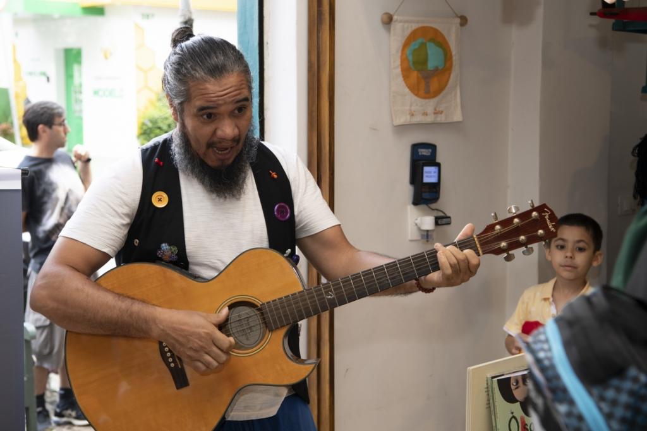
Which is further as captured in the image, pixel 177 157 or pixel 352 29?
pixel 352 29

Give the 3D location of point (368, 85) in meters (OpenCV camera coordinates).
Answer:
(0.17, -0.50, 2.81)

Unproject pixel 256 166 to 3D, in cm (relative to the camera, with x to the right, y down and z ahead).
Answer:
(-18, -13, 201)

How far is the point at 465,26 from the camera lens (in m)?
3.05

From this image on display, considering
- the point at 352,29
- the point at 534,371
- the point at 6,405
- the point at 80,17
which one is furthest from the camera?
the point at 80,17

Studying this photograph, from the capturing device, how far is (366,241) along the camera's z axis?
113 inches

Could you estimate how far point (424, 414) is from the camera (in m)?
3.16

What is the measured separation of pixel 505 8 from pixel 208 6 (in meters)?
1.27

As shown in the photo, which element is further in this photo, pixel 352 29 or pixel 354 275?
pixel 352 29

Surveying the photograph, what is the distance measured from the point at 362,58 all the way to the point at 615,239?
1803 millimetres

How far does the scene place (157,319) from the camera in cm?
182

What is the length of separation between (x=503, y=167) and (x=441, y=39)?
659 mm

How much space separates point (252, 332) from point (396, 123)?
127 centimetres

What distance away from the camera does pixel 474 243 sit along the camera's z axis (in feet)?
6.07

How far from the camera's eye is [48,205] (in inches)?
157

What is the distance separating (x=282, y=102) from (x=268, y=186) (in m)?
0.81

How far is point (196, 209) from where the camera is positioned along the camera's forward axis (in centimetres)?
192

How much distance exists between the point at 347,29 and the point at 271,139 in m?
0.50

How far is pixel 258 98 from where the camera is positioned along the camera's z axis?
2779 millimetres

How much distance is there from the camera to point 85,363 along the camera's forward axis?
6.17 ft

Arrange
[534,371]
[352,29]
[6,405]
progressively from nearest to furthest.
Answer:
[534,371], [6,405], [352,29]

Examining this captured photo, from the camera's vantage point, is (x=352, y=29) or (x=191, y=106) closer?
(x=191, y=106)

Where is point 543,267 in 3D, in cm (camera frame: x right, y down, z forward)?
(94, 22, 316)
